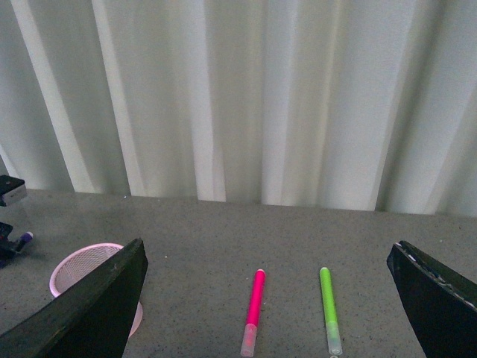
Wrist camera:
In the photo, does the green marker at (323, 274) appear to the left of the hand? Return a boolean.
false
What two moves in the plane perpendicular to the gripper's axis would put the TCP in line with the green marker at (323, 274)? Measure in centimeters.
Go 12.3 centimeters right and 28.1 centimeters down.
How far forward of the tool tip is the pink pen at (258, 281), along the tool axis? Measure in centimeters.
That'd be 23.7 centimeters.
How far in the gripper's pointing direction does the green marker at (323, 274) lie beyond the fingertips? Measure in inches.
Roughly 9.8 inches.
